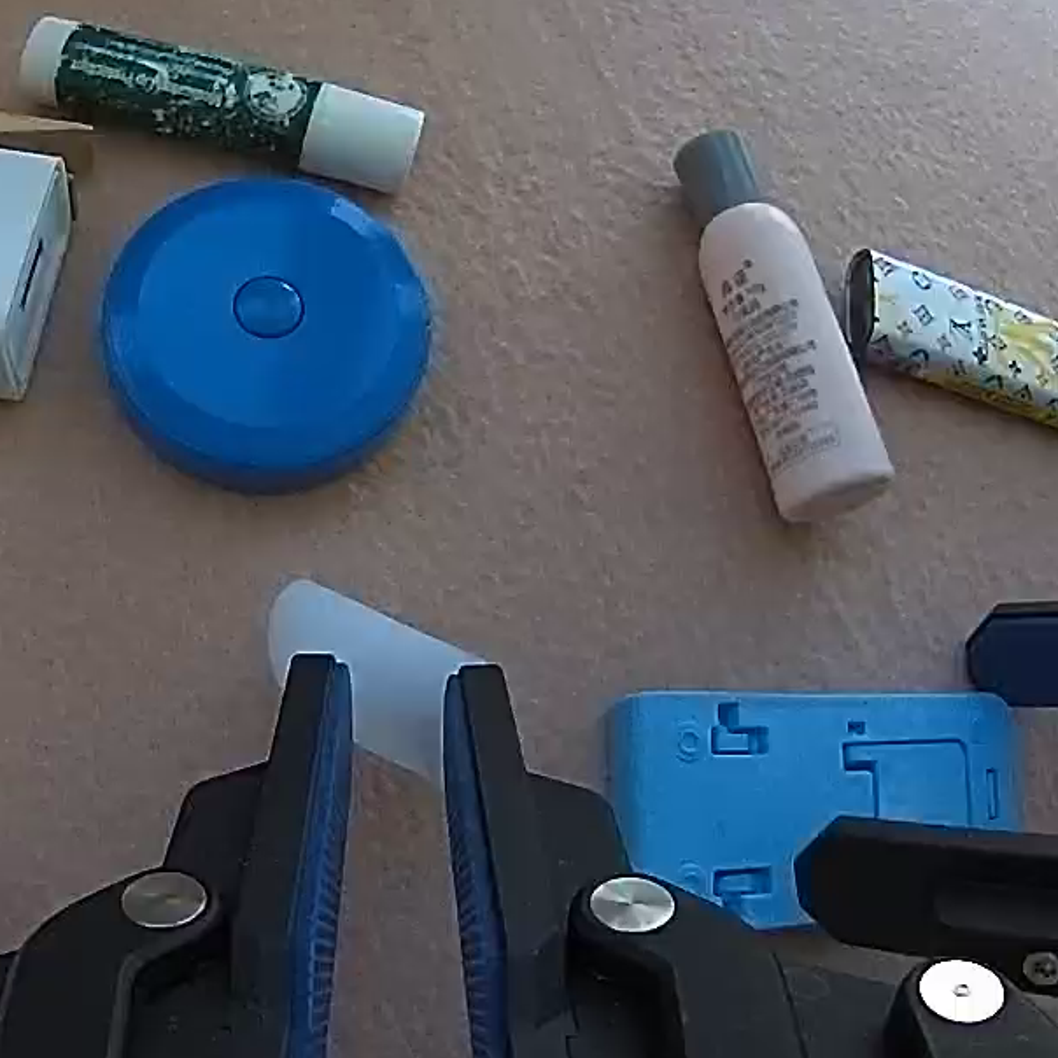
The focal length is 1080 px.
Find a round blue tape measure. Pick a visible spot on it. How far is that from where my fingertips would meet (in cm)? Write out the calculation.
Where the fingertips would meet: at (395, 687), depth ≈ 13.1 cm
Round blue tape measure: at (260, 314), depth ≈ 15.9 cm
Ahead = object depth − fingertip depth = 15.9 − 13.1 = 2.8 cm
Right of the fingertips ≈ -2.0 cm
Down from the fingertips ≈ -4.8 cm
Distance = √(ahead² + right² + down²) = √(2.8² + (-2.0)² + (-4.8)²) = 5.9 cm
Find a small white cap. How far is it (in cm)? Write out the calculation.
Location: (356, 141)
Edge pixels: (307, 123), (414, 156)
Size in the image = √((414 − 307)² + (156 − 123)²) = 112 px
Real size ≈ 1.9 cm
Depth = focal length × real size ÷ size in the image = 1080 × 1.9 ÷ 112 = 18.3 cm
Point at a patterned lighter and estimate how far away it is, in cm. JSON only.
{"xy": [920, 323], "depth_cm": 18.5}
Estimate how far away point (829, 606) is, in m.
0.170
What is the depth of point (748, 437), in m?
0.181
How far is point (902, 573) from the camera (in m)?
0.175
